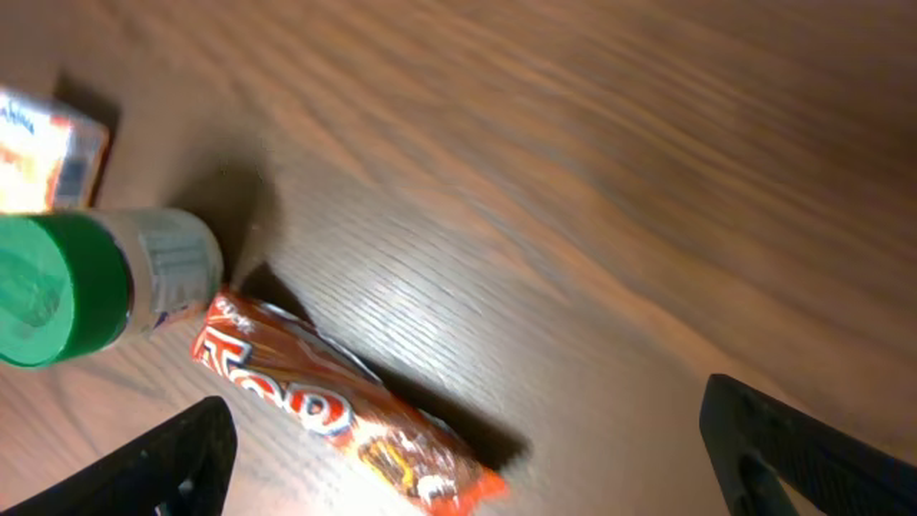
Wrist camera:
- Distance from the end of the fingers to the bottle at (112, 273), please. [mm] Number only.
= 182
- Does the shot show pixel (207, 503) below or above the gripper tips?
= below
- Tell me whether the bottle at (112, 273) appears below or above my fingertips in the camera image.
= above
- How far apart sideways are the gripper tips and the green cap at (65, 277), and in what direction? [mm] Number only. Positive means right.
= -157
